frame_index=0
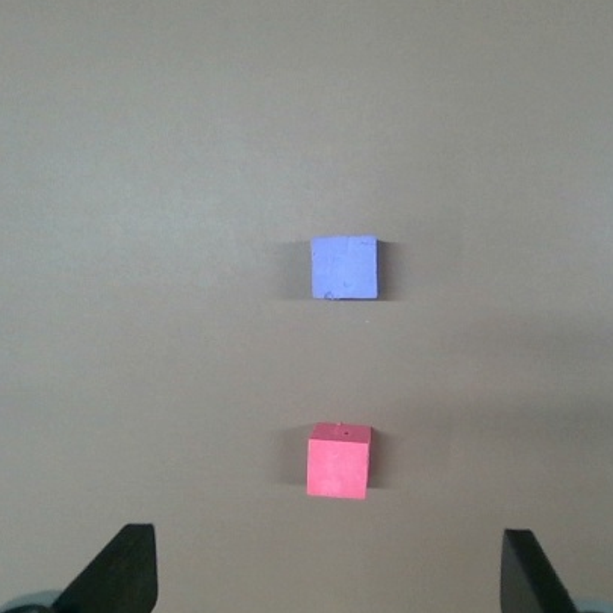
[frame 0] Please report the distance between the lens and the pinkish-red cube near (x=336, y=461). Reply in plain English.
That's 58.7 centimeters.

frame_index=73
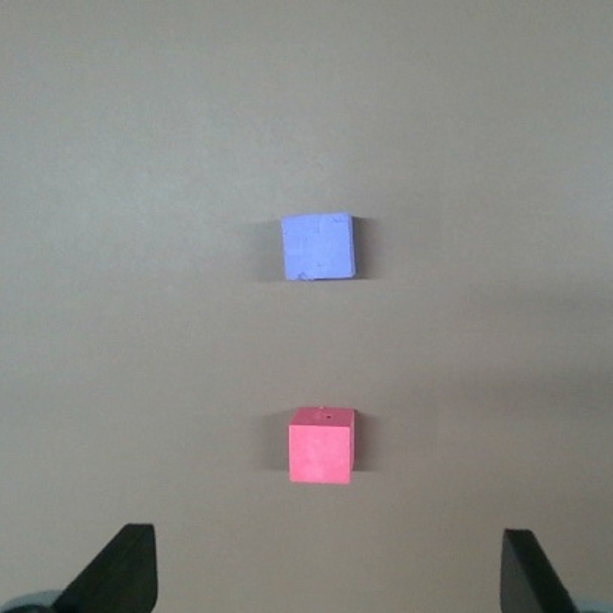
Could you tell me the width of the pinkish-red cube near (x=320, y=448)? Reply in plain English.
About 6.5 centimeters across.

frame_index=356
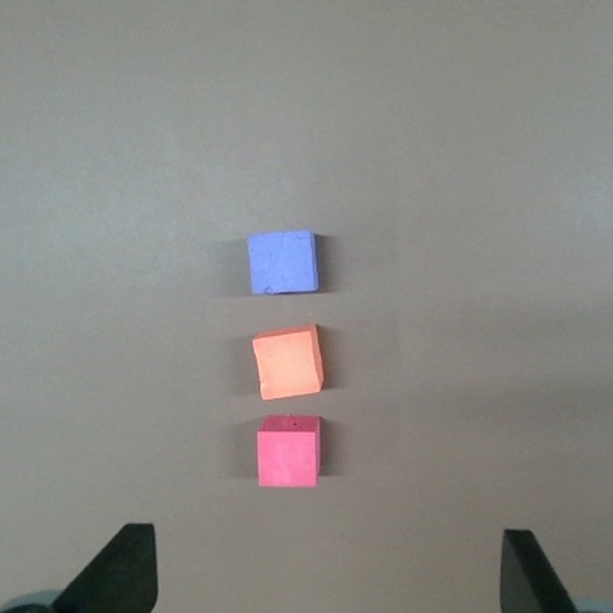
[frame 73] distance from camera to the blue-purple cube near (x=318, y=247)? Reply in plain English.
Somewhere near 53.9 centimeters.

